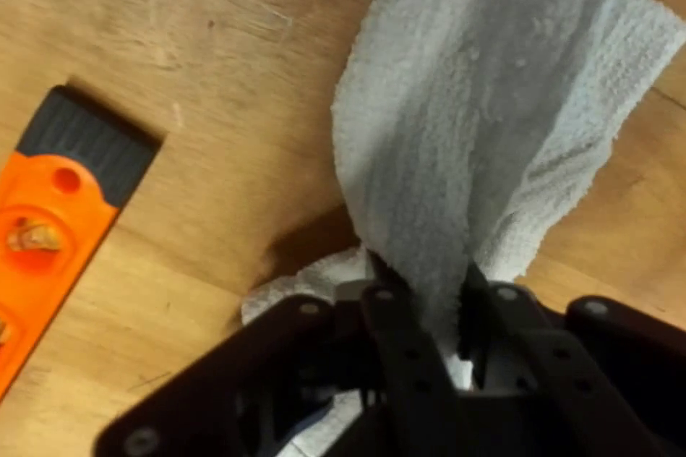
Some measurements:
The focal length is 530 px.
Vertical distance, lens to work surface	0.191 meters
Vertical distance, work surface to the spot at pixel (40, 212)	0.016 meters
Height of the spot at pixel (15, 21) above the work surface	0.000 meters
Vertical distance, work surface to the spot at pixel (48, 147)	0.017 meters
